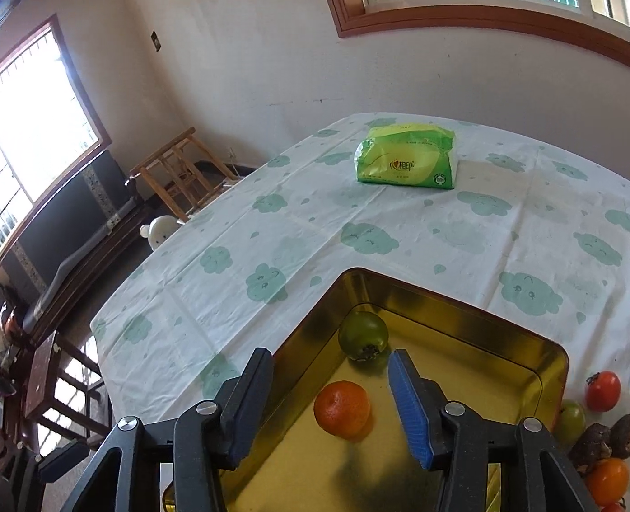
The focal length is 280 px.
* **point x=331, y=276 camera distance (cm):** 27.5
* **lens-to-point x=237, y=98 distance (cm):** 139.6
* **point x=369, y=240 depth (cm):** 29.6
* **distance camera to point x=171, y=307 (cm):** 31.9
* **point x=471, y=100 depth estimate (cm):** 58.5
* **camera proximity point x=315, y=54 vs point x=467, y=365:** point x=467, y=365
